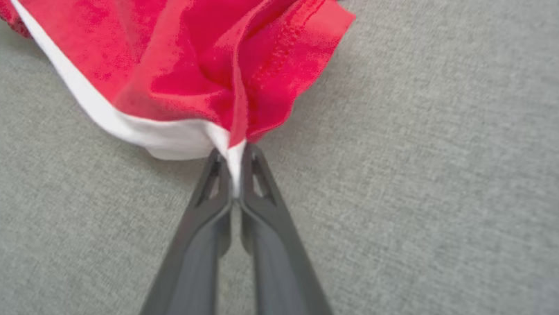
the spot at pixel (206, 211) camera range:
3 inches
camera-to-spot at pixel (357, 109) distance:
6 inches
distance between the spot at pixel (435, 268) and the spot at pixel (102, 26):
6 inches
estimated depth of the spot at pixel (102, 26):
5 inches
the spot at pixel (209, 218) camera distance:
3 inches
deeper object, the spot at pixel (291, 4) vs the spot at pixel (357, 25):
the spot at pixel (357, 25)
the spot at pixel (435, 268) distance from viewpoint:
5 inches
